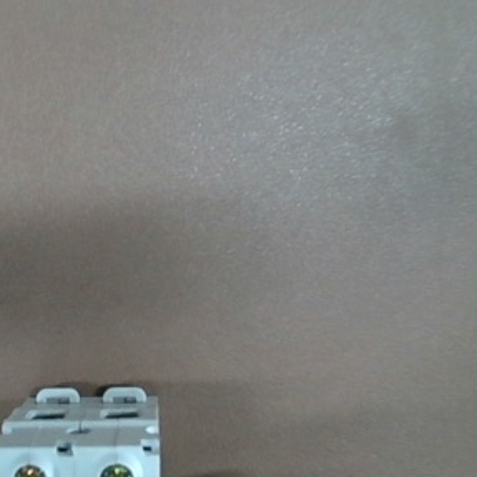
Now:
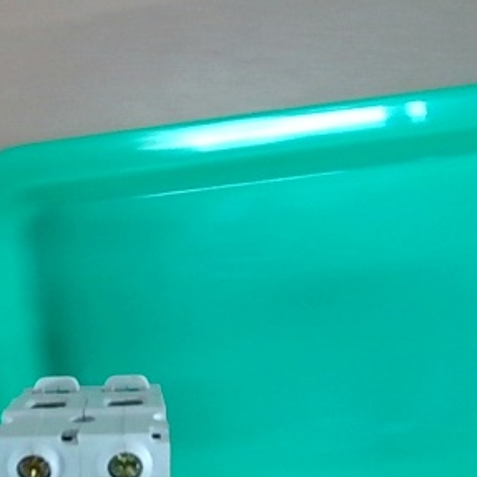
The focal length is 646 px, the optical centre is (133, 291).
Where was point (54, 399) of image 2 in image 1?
moved
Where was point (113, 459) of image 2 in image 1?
moved
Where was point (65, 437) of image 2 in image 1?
moved
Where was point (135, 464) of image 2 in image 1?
moved
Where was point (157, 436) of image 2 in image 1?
moved
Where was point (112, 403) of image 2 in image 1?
moved
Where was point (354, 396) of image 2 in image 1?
out of view
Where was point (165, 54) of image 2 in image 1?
out of view
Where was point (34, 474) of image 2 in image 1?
moved
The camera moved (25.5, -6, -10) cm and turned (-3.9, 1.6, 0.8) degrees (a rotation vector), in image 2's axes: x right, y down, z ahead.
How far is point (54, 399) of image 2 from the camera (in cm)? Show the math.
Same point in image 1: it moved, so can't triangulate
Depth ≈ 15.8 cm
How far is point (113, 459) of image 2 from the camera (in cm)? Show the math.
Same point in image 1: it moved, so can't triangulate
Depth ≈ 13.4 cm
